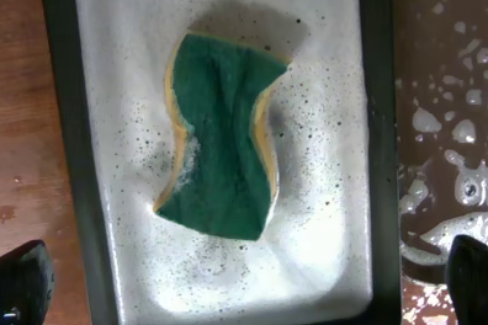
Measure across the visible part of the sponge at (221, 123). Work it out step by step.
Physical span ≈ 11.8 cm
Opposite edges: (212, 234), (229, 40)
Span in pixels = √((229 − 212)² + (234 − 40)²) = 195 px
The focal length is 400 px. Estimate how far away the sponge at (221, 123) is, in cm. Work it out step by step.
Depth = focal length × physical span ÷ span in pixels = 400 × 11.8 ÷ 195 = 24.2 cm
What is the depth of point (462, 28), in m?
0.272
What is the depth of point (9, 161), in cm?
25.4
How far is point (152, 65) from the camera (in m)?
0.251
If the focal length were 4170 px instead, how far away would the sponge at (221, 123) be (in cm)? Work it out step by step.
Depth = focal length × physical span ÷ span in pixels = 4170 × 11.8 ÷ 195 = 252.3 cm
